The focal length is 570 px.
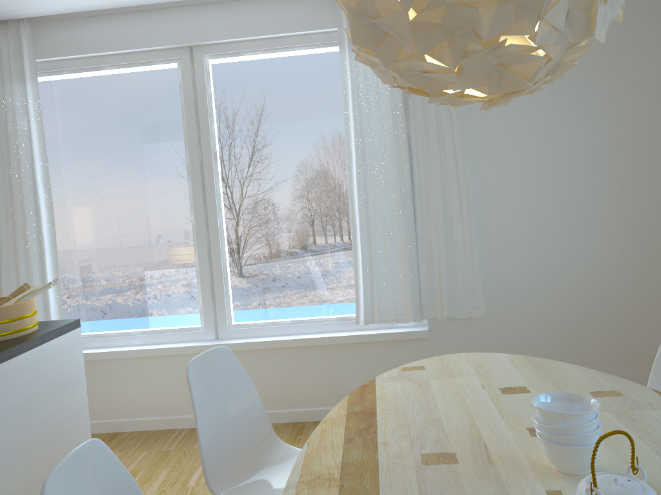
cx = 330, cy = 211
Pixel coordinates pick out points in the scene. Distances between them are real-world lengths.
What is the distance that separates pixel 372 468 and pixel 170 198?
2.70 meters

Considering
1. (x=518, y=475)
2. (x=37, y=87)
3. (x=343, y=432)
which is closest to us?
(x=518, y=475)

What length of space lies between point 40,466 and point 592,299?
307 cm

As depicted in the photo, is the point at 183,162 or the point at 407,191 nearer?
the point at 407,191

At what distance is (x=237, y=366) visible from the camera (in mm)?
2171

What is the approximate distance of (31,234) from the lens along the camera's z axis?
3.64 m

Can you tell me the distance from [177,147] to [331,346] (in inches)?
64.3

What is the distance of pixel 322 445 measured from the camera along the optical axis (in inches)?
62.8

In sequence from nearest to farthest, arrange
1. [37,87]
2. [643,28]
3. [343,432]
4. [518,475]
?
1. [518,475]
2. [343,432]
3. [643,28]
4. [37,87]

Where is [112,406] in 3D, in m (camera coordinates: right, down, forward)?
(-1.43, 1.28, 3.74)

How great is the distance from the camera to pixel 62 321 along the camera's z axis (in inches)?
103

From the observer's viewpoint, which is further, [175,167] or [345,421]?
[175,167]

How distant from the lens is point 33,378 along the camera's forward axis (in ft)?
7.47

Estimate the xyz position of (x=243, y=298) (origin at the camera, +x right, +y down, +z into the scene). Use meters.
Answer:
(-0.57, 0.57, 3.75)

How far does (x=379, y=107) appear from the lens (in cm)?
349

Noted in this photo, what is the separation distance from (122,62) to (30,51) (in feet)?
1.91

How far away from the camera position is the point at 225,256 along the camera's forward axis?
3735 millimetres

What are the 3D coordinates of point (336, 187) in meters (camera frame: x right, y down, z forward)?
(0.04, -0.15, 3.69)

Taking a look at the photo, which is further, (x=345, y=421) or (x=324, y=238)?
(x=324, y=238)

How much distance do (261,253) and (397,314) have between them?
0.97 meters

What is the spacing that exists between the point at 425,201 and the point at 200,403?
1.99 meters

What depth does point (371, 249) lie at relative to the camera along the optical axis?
11.6 ft

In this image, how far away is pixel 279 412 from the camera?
366 cm
